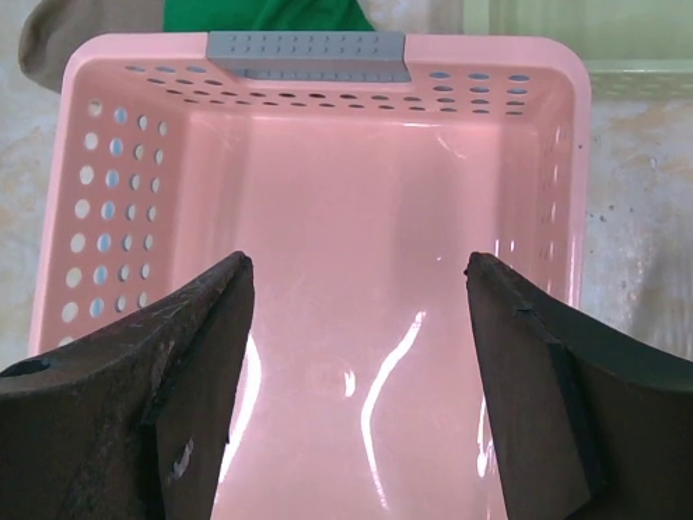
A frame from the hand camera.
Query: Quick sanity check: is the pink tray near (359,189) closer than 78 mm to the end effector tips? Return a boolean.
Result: false
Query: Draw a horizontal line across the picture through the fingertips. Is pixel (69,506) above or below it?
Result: below
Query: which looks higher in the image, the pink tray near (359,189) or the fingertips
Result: the pink tray near (359,189)
